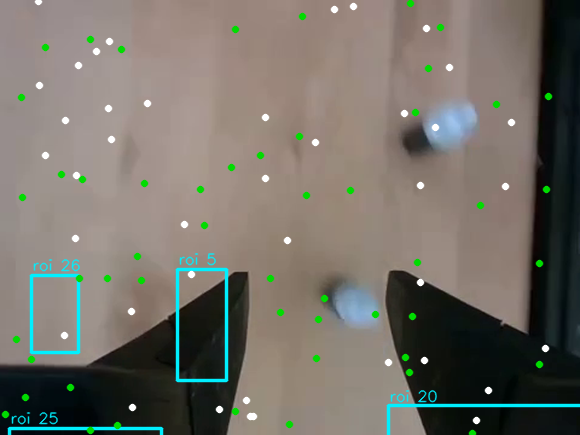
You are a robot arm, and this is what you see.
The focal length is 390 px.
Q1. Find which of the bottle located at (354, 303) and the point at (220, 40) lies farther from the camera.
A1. I think the point at (220, 40).

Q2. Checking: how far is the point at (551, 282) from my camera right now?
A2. Approximately 236 millimeters.

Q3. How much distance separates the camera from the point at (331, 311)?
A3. Somewhere near 214 millimeters.

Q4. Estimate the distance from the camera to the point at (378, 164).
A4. The point at (378, 164) sits about 222 millimeters away.

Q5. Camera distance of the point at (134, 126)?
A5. It's roughly 199 millimeters from the lens.

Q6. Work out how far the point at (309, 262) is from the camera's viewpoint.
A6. Depth: 213 millimeters.

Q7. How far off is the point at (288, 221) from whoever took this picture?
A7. 211 millimeters, roughly.

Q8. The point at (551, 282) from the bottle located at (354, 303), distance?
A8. Best guess: 136 millimeters.

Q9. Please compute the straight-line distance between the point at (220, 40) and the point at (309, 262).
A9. Roughly 129 millimeters in a straight line.

